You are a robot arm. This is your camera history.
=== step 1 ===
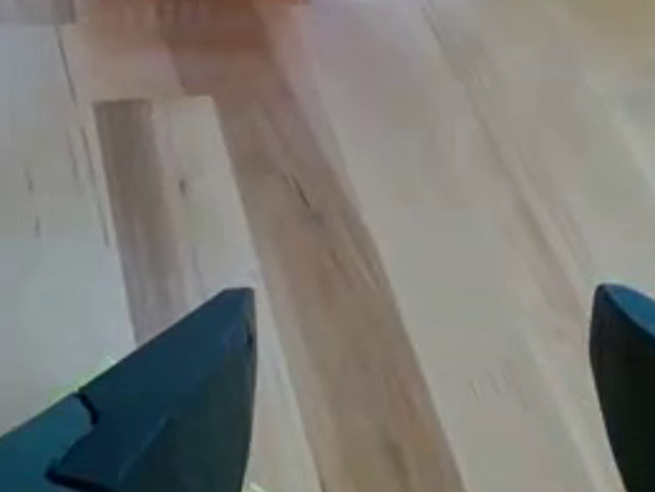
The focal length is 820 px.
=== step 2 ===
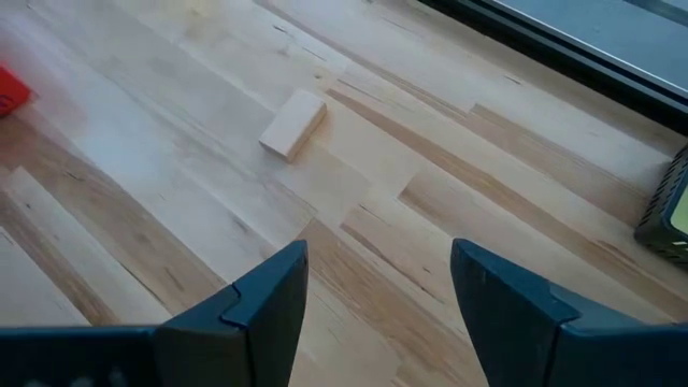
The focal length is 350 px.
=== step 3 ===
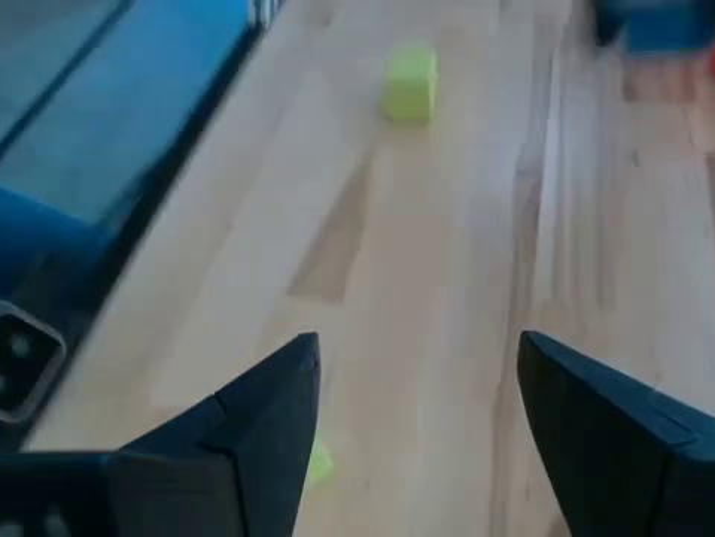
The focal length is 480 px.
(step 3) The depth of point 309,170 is 30.6 cm.
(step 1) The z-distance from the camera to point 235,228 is 28.3 cm.
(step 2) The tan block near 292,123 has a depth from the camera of 29.7 cm.
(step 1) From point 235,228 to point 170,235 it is 2.2 cm.
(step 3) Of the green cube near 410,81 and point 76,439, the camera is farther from the green cube near 410,81.
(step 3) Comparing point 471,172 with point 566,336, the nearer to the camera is point 566,336.
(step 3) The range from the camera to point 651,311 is 22.2 cm.
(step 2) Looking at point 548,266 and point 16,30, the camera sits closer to point 548,266.
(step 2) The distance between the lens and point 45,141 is 32.4 cm.
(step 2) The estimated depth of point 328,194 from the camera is 28.9 cm.
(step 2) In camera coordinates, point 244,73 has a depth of 33.5 cm.
